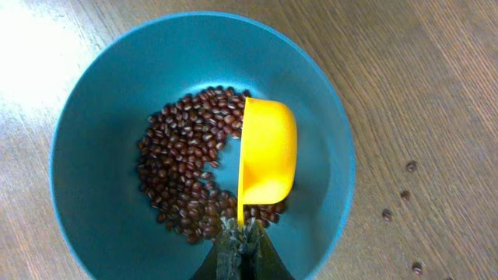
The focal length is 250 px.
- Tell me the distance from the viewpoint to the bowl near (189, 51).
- 16.9 centimeters.
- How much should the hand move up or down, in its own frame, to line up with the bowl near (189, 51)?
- Up 5.5 centimeters.
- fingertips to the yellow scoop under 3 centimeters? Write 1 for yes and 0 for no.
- 0
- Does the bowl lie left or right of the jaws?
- Left.
